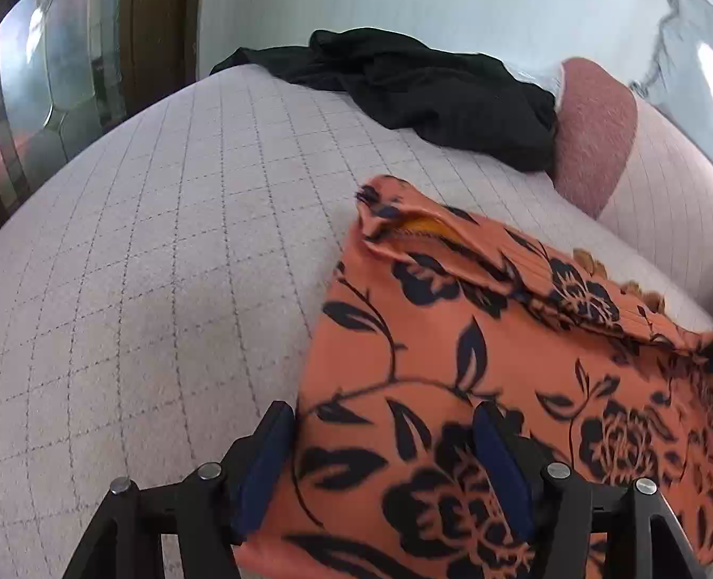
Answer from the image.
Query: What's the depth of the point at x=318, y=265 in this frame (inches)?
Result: 7.3 in
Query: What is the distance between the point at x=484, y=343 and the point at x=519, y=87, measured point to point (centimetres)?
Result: 33.7 cm
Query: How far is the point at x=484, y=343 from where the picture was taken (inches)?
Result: 5.4 in
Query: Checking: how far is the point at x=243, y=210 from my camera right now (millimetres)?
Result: 205 mm
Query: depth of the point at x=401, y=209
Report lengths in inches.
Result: 6.2 in
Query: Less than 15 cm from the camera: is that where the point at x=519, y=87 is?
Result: no
